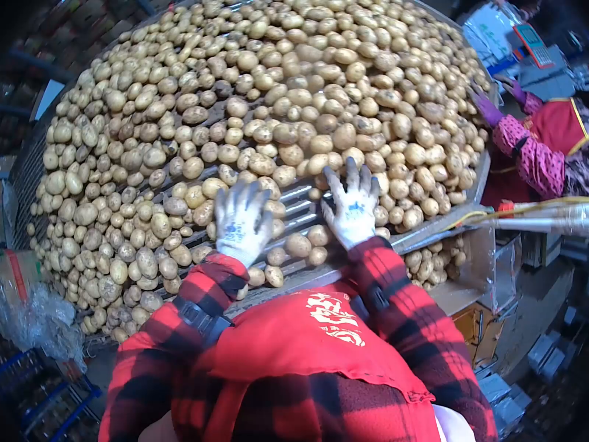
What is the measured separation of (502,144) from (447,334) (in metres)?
0.55

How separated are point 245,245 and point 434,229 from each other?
432mm

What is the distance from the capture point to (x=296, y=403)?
0.13m

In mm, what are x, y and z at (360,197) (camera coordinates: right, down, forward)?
(127, -46, 422)

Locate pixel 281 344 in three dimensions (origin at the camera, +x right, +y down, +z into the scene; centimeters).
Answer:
(-1.4, 12.6, 20.6)

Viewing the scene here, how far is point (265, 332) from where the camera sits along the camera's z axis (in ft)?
0.77

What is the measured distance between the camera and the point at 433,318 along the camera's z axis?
10.60 inches

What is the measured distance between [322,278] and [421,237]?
0.834 feet

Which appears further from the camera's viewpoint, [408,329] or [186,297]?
[186,297]

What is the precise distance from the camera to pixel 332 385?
0.495 feet

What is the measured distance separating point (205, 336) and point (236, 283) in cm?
10.8

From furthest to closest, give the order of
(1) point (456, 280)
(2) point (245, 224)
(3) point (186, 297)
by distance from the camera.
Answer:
1. (1) point (456, 280)
2. (2) point (245, 224)
3. (3) point (186, 297)

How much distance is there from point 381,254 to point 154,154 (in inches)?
20.62

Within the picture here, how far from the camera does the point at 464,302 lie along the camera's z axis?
528 mm

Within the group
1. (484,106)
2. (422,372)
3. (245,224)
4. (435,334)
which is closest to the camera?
(422,372)

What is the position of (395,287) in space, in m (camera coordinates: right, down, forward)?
(0.166, 0.107, 0.333)

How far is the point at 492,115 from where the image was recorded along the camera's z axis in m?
0.41

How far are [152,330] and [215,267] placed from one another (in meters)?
0.15

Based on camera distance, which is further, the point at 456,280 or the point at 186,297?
the point at 456,280

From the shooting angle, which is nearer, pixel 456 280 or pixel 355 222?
pixel 355 222

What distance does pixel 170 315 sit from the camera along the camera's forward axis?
0.987 ft

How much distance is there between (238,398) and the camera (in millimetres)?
137

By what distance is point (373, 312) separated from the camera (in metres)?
0.35
